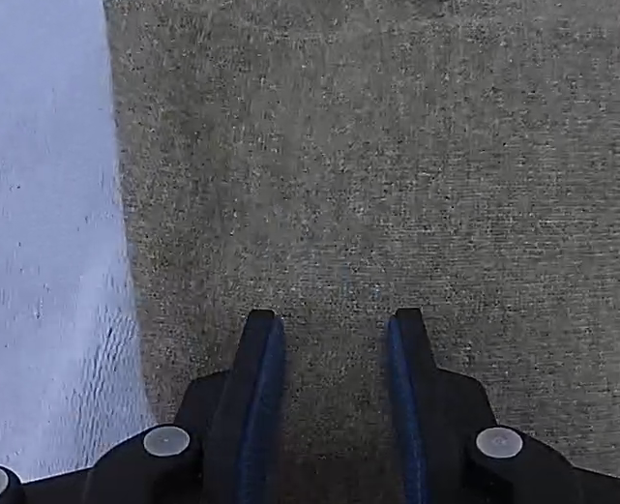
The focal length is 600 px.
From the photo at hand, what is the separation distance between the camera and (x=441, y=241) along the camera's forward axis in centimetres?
12.5

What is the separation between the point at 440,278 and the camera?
0.123m

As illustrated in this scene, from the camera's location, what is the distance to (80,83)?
0.142 m

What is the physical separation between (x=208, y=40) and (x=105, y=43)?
0.032 meters

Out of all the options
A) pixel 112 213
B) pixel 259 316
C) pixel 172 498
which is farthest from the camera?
pixel 112 213

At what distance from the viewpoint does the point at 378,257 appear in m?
0.125

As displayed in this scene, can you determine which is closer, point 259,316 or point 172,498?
point 172,498

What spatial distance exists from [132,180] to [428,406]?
78 millimetres

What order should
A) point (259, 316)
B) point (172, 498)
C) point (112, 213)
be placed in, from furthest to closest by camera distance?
1. point (112, 213)
2. point (259, 316)
3. point (172, 498)

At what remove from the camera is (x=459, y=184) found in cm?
12.8

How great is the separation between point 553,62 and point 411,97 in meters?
0.037

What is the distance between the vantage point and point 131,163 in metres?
0.127

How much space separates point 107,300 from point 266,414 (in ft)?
0.166

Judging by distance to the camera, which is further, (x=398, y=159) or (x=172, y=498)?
(x=398, y=159)

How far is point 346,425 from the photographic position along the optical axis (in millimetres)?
118

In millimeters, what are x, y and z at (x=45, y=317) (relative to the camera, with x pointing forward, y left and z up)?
(126, 59, -16)

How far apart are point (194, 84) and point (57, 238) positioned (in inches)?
1.91

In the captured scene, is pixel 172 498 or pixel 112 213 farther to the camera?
pixel 112 213

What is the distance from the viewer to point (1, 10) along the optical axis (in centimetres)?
14.6

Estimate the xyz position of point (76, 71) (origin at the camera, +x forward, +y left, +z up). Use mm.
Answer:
(143, 61, 45)

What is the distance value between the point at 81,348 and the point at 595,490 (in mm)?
103

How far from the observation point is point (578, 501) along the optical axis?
0.068 meters

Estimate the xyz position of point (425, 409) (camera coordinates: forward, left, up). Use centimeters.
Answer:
(9.2, -1.8, -2.5)
